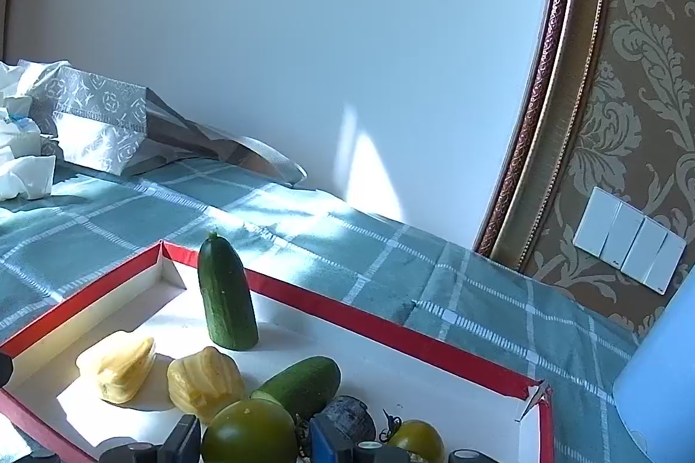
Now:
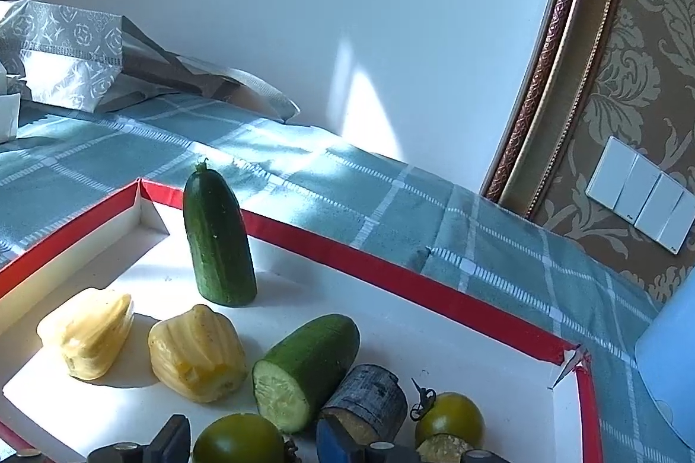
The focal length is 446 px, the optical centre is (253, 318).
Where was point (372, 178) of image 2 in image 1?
[368, 239]
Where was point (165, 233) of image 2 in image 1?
[182, 288]
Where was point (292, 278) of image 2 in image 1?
[288, 327]
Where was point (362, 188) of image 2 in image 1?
[358, 248]
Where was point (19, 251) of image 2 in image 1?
[59, 298]
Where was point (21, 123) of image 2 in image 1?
[55, 181]
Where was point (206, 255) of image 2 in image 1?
[215, 307]
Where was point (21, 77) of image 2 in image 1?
[54, 137]
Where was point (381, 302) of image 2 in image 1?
[363, 348]
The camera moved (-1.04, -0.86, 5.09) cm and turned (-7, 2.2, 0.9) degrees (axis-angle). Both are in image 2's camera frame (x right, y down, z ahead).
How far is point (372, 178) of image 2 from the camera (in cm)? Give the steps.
Same point in image 1: (368, 239)
Lens distortion: too large to triangulate
Estimated depth ≈ 42.4 cm
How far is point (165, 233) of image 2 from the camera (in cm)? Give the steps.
Same point in image 1: (182, 288)
Lens distortion: small
Corrected for the turn = (182, 288) rotated by (7, -2.2, -0.9) degrees = (162, 233)
Parallax in x = 162 - 165 = -3 px, too small to triangulate
Estimated depth ≈ 29.5 cm
